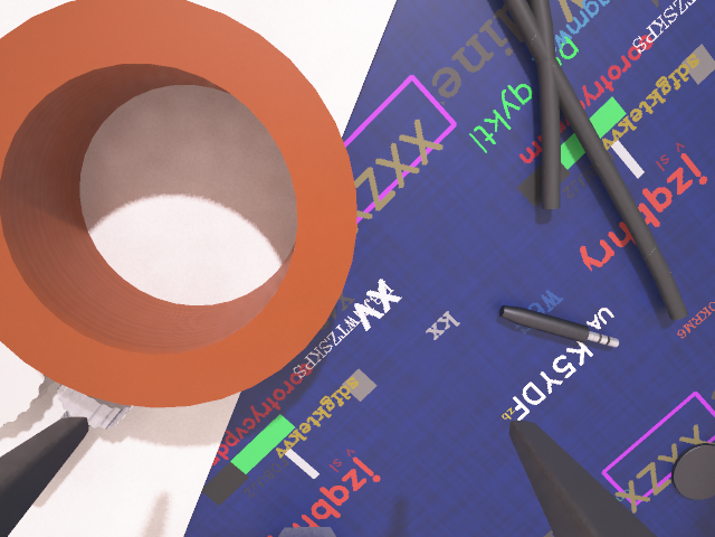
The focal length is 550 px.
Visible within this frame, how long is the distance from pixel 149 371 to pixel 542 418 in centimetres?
15.1

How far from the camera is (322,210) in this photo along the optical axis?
5.76 inches

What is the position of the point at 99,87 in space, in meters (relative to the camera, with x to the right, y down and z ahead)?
(-0.072, -0.050, 0.154)

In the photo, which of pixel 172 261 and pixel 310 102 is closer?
pixel 310 102

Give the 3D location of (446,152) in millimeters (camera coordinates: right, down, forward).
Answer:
(31, -41, 195)

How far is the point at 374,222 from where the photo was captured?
199 millimetres

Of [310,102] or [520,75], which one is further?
[520,75]

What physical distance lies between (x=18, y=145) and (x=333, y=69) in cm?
9.6

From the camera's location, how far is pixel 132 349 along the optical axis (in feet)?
0.50

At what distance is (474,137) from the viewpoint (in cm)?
19.4

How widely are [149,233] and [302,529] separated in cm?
13.1

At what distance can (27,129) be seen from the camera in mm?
141

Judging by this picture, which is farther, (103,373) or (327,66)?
(327,66)

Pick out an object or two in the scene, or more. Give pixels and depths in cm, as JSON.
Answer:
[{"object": "plug", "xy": [554, 326], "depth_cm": 20.4}, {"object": "coin", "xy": [695, 472], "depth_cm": 22.7}]

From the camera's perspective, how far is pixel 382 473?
0.22 m

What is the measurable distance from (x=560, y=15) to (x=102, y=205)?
16.9 cm

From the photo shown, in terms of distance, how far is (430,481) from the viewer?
22.3cm

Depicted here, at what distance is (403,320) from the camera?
0.21 meters
